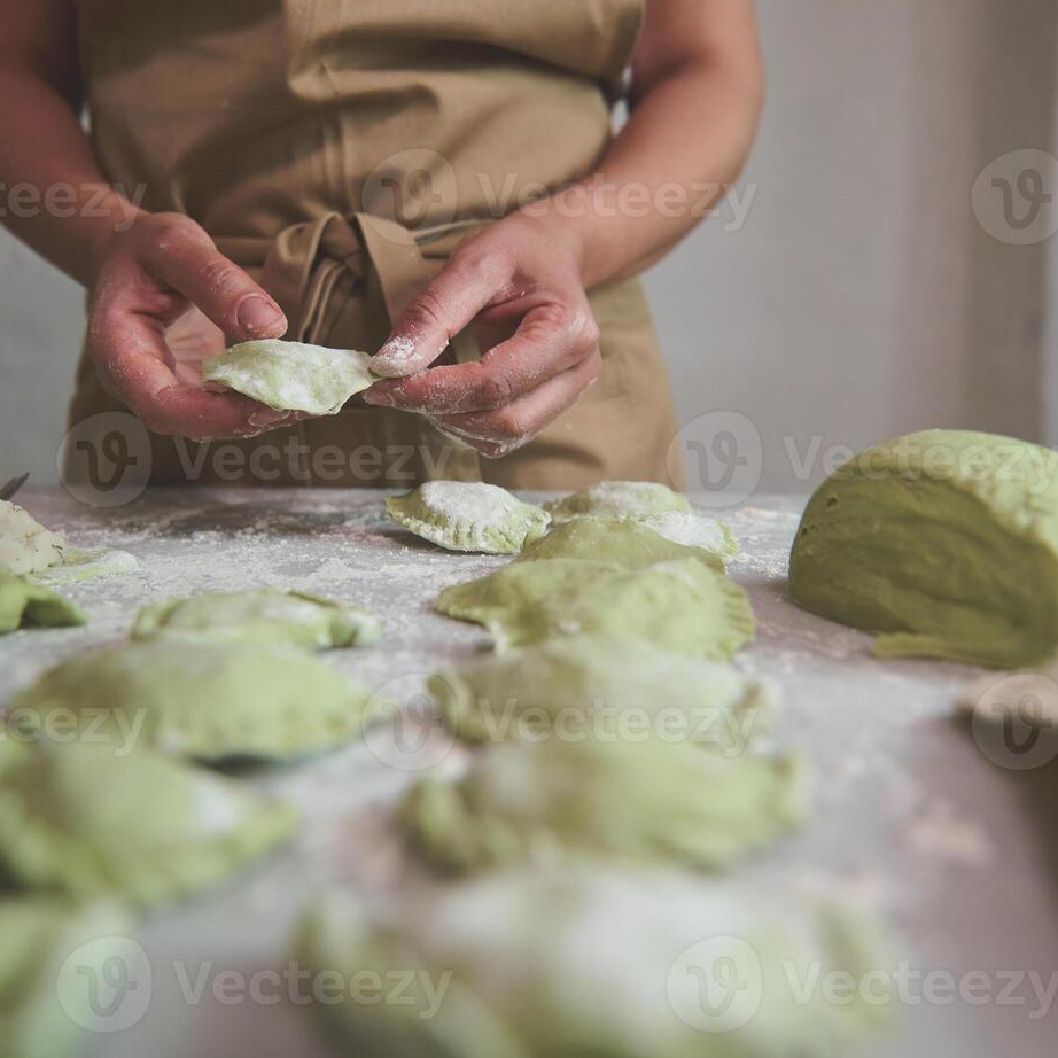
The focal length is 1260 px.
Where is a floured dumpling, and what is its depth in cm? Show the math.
Pixel: (607, 803)
Opposite edges: (398, 814), (810, 796)
Span in pixels = sqrt((810 - 398)^2 + (814 - 796)^2) = 412 px
Real span ≈ 9.6 cm
Distance = focal length * real span / span in pixels = 1260 * 9.6 / 412 = 29.4 cm
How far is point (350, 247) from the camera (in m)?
0.655
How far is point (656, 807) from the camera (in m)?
0.292
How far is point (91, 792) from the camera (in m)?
0.291
